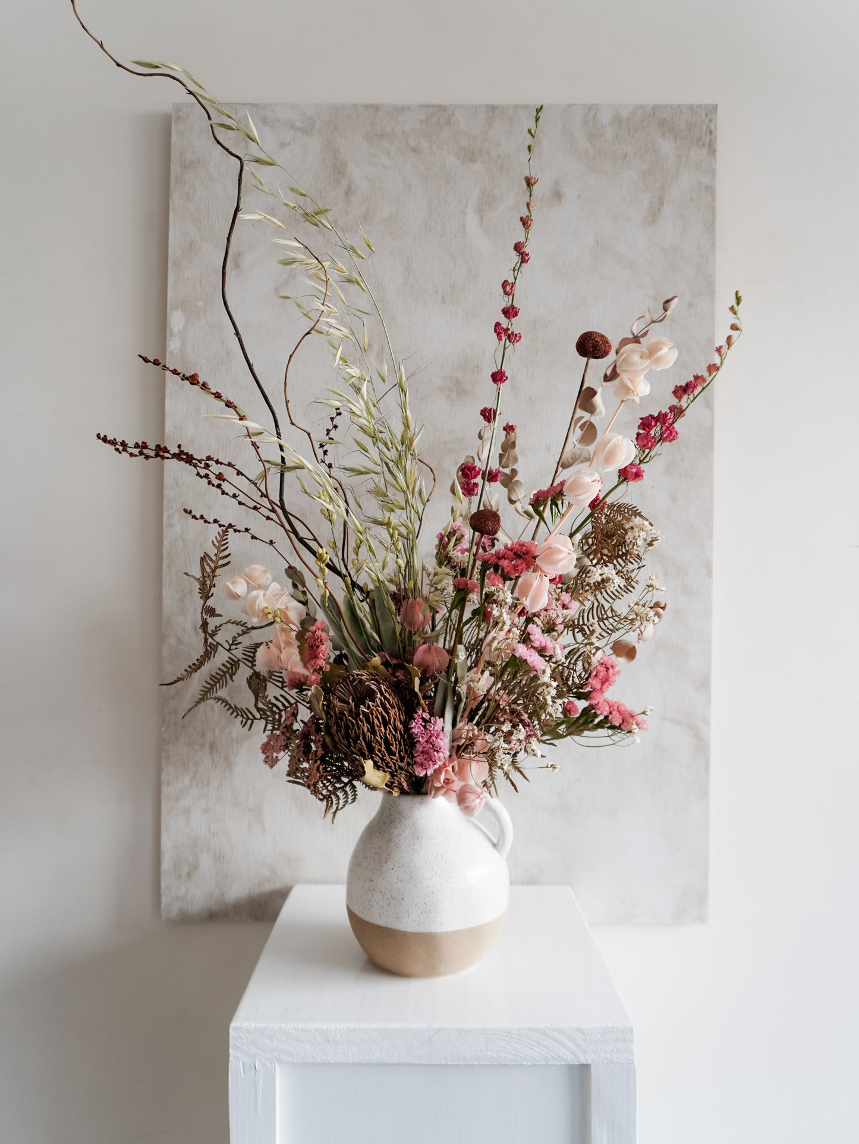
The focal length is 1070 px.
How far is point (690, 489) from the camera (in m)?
1.342
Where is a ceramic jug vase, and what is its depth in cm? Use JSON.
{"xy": [429, 886], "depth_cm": 109.6}
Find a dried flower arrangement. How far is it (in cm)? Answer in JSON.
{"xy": [370, 584], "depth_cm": 119.0}
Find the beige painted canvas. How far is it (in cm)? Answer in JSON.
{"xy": [447, 345], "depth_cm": 134.6}
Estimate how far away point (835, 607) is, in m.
1.381
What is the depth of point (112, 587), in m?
1.380
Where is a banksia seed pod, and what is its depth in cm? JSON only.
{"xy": [371, 725], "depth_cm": 106.0}
